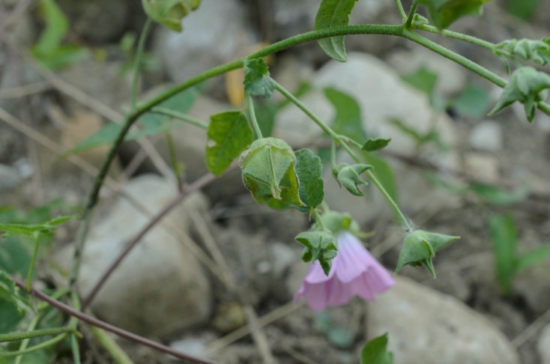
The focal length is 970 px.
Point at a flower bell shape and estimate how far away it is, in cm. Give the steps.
Pixel: (345, 276)
Edges: (295, 298), (379, 263)
Apparent size = sqrt((379 - 295)^2 + (298 - 263)^2) = 91 px
True size: about 3.6 cm
Distance from the camera = focal length * true size / apparent size = 970 * 3.6 / 91 = 38.4 cm
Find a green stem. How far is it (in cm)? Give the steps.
Pixel: (138, 62)
Edges: (131, 109), (147, 16)
Apparent size = sqrt((147 - 131)^2 + (109 - 16)^2) = 94 px
True size: about 3.8 cm
Distance from the camera = focal length * true size / apparent size = 970 * 3.8 / 94 = 39.2 cm
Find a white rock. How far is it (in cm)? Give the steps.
Pixel: (148, 267)
Edges: (133, 180), (157, 334)
Apparent size = sqrt((157 - 133)^2 + (334 - 180)^2) = 156 px
True size: about 8.2 cm
Distance from the camera = focal length * true size / apparent size = 970 * 8.2 / 156 = 51.0 cm
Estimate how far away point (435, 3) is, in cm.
27.9
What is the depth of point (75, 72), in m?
0.617
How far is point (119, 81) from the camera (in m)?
0.626
